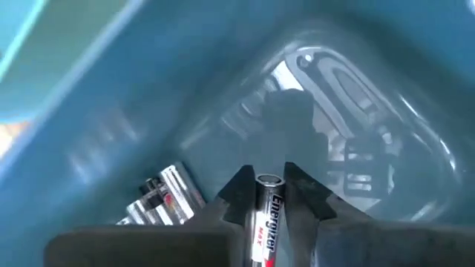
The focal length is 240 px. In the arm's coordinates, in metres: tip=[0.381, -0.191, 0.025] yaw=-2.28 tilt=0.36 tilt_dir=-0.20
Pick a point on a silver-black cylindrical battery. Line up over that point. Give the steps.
Silver-black cylindrical battery: at (266, 216)
Going straight down, the gripper lands at: (263, 176)
Offset right in the image ≈ 0.003 m
Offset up in the image ≈ -0.010 m
Image right, in the arm's axes = (cos(yaw), sin(yaw)) = (cos(-2.28), sin(-2.28)) = (-0.651, -0.759)
Image up, in the arm's axes = (-sin(yaw), cos(yaw)) = (0.759, -0.651)
Move = offset right × image right + offset up × image up = 0.003 × (-0.651, -0.759) + (-0.010) × (0.759, -0.651) = (-0.010, 0.004) m
Target = tip + move = (0.381, -0.191) + (-0.010, 0.004) = (0.371, -0.187) m
Length of the move = √((-0.010)² + 0.004²) = 0.011 m
Lined up to begin with (within 0.02 m)? 0.011 < 0.02, so yes
